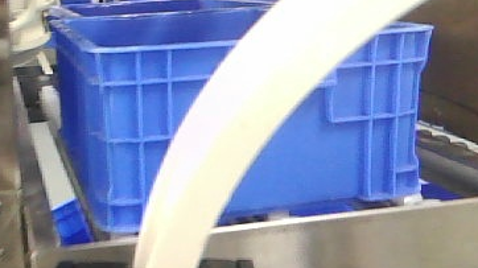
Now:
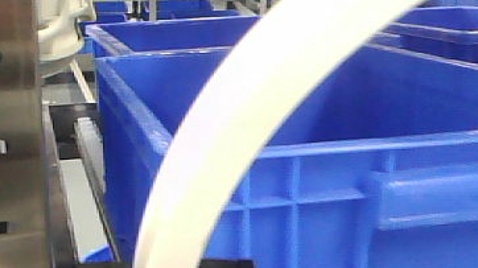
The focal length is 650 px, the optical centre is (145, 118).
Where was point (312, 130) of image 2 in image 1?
hidden
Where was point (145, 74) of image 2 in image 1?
[92, 39]
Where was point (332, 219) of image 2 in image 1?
hidden
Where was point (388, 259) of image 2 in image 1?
hidden
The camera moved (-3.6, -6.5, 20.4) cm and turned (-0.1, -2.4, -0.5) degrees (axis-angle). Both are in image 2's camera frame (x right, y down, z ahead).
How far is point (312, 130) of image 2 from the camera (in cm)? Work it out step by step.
Same point in image 1: hidden, so can't triangulate
Depth ~ 77.9 cm
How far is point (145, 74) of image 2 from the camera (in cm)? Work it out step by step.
Same point in image 1: (92, 39)
Lens distortion: small
Without the rotation = (92, 39) rotated by (0.1, 2.4, 0.5) degrees = (120, 38)
Disparity in y = 38 - 74 = -36 px
Pixels from centre = 38 - 118 = -80 px
Depth = (focal length * move down - pixels from centre * move ahead) / disparity = (650 * (-6.5) - (-80) * 20.4) / (-36) = (-4225 - (-1632)) / (-36) = -2593 / (-36) = 72.0 cm
